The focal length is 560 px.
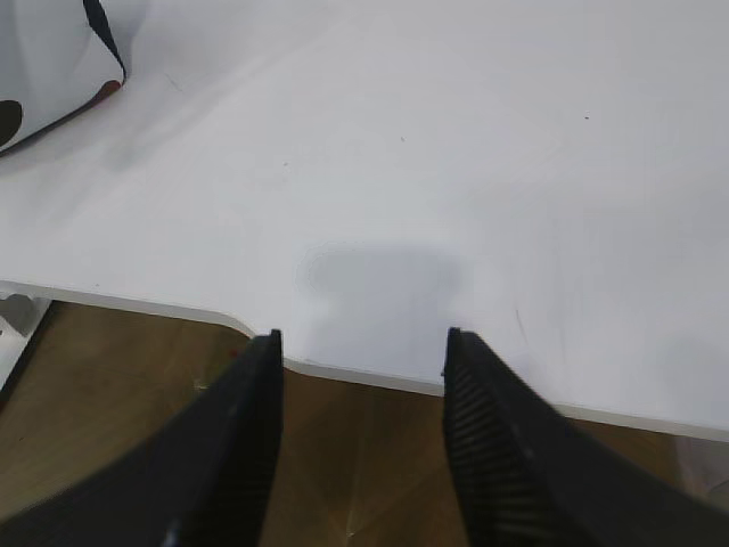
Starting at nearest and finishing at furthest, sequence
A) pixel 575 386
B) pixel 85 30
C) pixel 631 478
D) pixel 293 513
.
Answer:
pixel 631 478 → pixel 575 386 → pixel 85 30 → pixel 293 513

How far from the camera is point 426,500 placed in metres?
1.02

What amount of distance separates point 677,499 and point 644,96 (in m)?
0.48

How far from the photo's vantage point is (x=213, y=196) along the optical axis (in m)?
0.40

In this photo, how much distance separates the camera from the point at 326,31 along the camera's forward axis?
0.52 metres

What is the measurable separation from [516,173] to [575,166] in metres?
0.05

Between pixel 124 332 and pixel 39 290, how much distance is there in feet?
2.95

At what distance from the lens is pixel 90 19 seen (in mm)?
431

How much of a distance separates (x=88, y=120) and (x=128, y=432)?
80.5 cm

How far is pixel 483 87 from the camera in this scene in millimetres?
479

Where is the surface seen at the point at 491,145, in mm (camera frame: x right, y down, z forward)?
(98, -84, 439)

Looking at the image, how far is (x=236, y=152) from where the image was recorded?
0.43m

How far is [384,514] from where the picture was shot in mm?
1003

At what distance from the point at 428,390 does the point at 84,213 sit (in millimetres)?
263

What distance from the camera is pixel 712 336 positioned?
35.0 cm

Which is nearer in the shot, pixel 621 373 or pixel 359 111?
pixel 621 373

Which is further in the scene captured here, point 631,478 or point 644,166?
point 644,166

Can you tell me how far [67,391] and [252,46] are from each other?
2.989 ft

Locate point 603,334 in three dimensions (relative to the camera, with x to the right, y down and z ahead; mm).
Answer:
(146, 51, 349)

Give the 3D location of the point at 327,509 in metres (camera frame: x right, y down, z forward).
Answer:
(-0.071, 0.459, 1.005)

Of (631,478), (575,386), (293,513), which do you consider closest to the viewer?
(631,478)

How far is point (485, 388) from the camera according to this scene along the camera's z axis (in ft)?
0.30

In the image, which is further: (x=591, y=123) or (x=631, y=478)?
(x=591, y=123)
